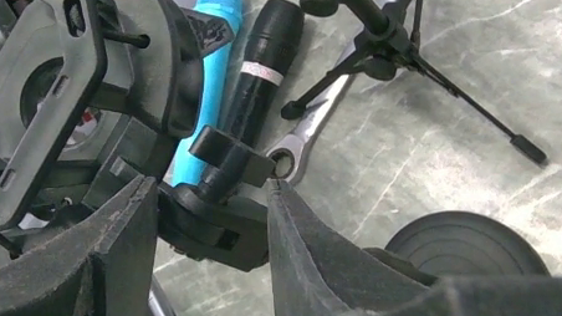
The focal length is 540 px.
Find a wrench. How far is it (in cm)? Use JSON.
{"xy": [290, 153], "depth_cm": 44.5}
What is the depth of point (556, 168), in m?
0.335
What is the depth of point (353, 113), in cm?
43.3
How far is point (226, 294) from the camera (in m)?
0.450
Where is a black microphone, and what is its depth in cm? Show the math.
Position in the image: (275, 35)
Edges: (243, 62), (282, 80)
Span in pixels = sqrt((282 - 243)**2 + (80 - 62)**2) = 43 px
Real span ~ 3.7 cm
Depth = focal length * real span / span in pixels = 540 * 3.7 / 43 = 46.5 cm
